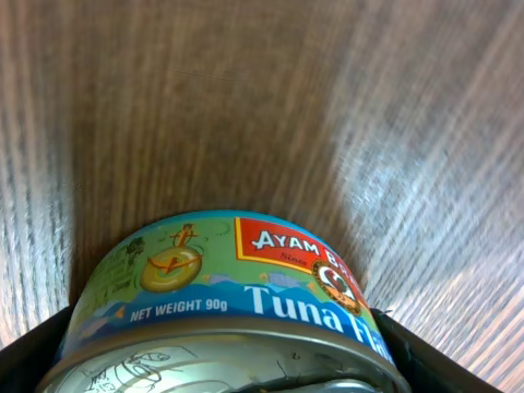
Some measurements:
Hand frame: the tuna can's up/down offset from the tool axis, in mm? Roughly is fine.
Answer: Up by 29 millimeters.
